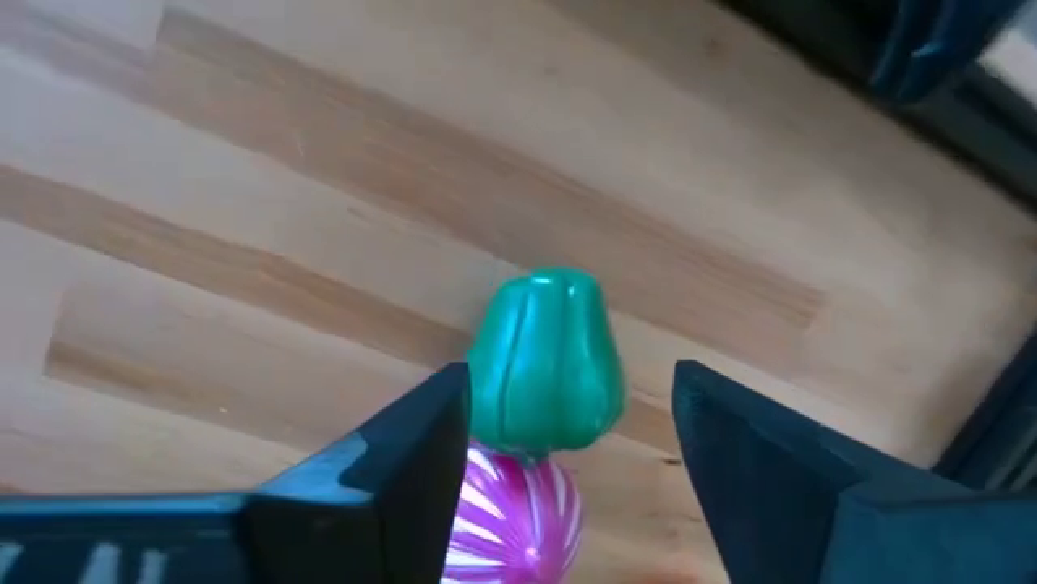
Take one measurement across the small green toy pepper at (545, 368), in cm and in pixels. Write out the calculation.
Actual size ~ 4.9 cm
Opposite edges: (541, 270), (550, 452)
Size in pixels = sqrt((550 - 541)**2 + (452 - 270)**2) = 182 px
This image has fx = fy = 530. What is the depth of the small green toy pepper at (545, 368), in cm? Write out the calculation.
Distance = focal length * actual size / size in pixels = 530 * 4.9 / 182 = 14.3 cm
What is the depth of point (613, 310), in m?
0.18
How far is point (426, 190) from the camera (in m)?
0.15
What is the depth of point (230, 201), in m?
0.14
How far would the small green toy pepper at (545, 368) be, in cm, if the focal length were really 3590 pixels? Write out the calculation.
Distance = focal length * actual size / size in pixels = 3590 * 4.9 / 182 = 96.7 cm
